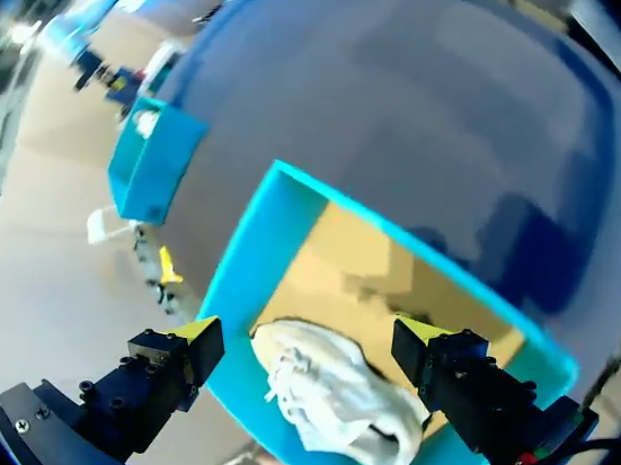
Q1. Compare the depth of the spot at (x=431, y=198) and the shoe at (x=334, y=395). Which is farther? Answer in a sentence.
A1. From the camera's viewpoint, the farther of the spot at (x=431, y=198) and the shoe at (x=334, y=395) is the spot at (x=431, y=198).

Q2. Checking: how far is the spot at (x=276, y=349) from my camera right now? A rough figure will do. Answer in a sentence.
A2. From the lens, the spot at (x=276, y=349) is about 29 cm away.

Q3. The spot at (x=276, y=349) to the shoe at (x=334, y=395), how far? A rough figure will do. Reply in plain English.
A3. Straight-line distance, the spot at (x=276, y=349) to the shoe at (x=334, y=395): 10 cm.

Q4. depth of the spot at (x=249, y=105)
A rough figure will do. Answer in a sentence.
A4. The distance from the camera to the spot at (x=249, y=105) is 46 cm.

